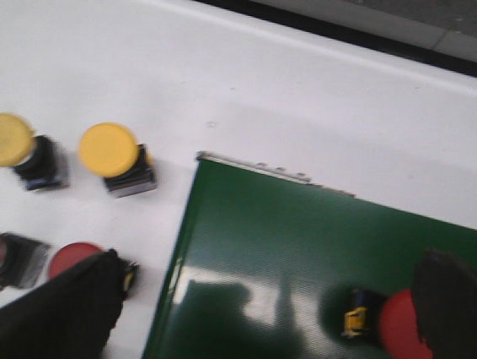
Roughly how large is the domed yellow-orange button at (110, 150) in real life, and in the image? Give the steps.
Real size ≈ 3.7 cm
Endpoints: (83, 137), (134, 162)
Apparent size = sqrt((134 - 83)^2 + (162 - 137)^2) = 57 px
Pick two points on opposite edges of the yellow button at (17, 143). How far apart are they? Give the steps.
Real size ≈ 3.0 cm
Endpoints: (17, 116), (17, 163)
Apparent size = 163 - 116 = 47 px
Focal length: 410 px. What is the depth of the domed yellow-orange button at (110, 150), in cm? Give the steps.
Distance from the camera = focal length * real size / apparent size = 410 * 3.7 / 57 = 26.6 cm
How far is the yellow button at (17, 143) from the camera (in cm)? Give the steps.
Distance from the camera = focal length * real size / apparent size = 410 * 3.0 / 47 = 26.2 cm
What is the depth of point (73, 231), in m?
0.32
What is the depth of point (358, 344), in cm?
26.1
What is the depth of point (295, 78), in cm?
38.1
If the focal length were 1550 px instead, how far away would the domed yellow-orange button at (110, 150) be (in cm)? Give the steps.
Distance from the camera = focal length * real size / apparent size = 1550 * 3.7 / 57 = 100.6 cm
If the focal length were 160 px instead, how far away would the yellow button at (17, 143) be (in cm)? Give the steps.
Distance from the camera = focal length * real size / apparent size = 160 * 3.0 / 47 = 10.2 cm
